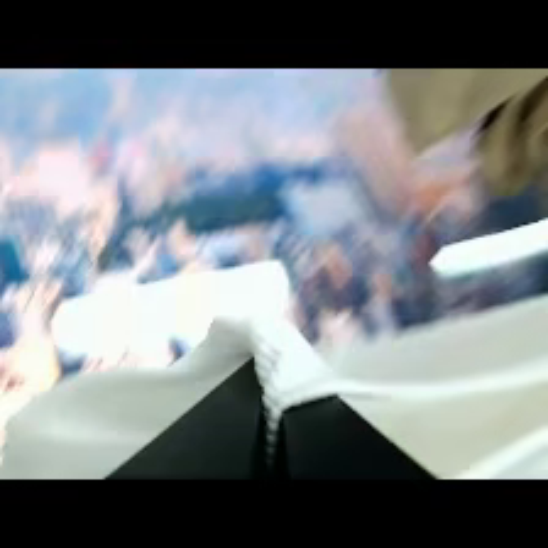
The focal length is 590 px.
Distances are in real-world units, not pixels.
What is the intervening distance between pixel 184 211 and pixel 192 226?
2.2 cm

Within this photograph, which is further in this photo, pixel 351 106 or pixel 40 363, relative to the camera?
pixel 351 106

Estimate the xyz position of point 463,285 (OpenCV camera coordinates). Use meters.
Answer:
(0.272, 0.002, 0.769)

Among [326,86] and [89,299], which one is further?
[326,86]

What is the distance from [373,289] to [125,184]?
32.3 centimetres

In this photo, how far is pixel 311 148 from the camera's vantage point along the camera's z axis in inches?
31.37

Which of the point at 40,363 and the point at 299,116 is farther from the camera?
the point at 299,116

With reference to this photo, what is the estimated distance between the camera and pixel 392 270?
0.747 meters

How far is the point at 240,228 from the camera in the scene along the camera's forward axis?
2.329 ft

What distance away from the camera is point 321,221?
2.455 ft

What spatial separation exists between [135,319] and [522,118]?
550 mm

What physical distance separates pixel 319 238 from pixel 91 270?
11.00 inches

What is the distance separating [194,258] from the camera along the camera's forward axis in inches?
26.55

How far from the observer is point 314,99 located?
83.2 cm

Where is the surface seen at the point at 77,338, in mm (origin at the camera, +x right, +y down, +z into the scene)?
(-181, 56, 595)

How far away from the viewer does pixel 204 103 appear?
77.6 cm

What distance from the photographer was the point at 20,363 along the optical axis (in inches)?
22.50

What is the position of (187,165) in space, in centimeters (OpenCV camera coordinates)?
(-8.5, -14.7, 73.1)

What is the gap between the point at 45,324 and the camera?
592mm

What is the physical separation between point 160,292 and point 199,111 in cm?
26.8

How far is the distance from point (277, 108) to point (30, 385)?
0.483m
